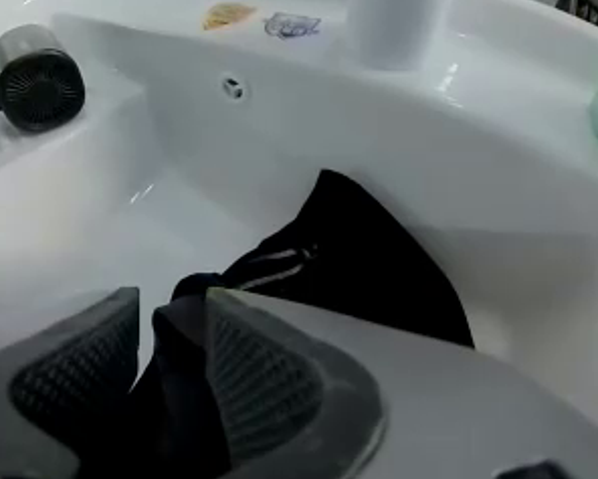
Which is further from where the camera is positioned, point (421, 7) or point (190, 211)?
point (190, 211)

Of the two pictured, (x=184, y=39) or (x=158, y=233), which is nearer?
(x=184, y=39)

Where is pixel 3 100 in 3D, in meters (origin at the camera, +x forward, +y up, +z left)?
(0.134, 0.089, 0.209)

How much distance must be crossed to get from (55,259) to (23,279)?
3.4 centimetres

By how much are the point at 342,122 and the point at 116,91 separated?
7.99 inches

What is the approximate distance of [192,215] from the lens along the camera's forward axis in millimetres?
272

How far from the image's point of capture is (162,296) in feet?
0.787

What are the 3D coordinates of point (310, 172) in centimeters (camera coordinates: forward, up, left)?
(21.8, 4.5, -0.9)

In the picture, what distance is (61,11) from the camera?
0.205 metres

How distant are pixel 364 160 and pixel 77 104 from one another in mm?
219

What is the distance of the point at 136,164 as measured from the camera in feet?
0.836

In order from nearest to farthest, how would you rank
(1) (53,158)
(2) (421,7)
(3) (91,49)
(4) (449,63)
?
(2) (421,7) < (4) (449,63) < (1) (53,158) < (3) (91,49)

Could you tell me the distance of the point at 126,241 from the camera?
0.823ft

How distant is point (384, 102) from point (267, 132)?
3.34 inches

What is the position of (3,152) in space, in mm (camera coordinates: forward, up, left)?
(159, 53, 228)

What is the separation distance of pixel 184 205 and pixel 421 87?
216 mm

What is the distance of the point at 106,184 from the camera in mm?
235

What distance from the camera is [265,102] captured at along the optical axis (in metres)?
0.193

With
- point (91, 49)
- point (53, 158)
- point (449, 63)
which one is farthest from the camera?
point (91, 49)

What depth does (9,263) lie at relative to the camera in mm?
182

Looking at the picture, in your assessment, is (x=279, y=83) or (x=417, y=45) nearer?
(x=417, y=45)

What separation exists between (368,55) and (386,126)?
40 millimetres

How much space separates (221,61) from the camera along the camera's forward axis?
183 mm
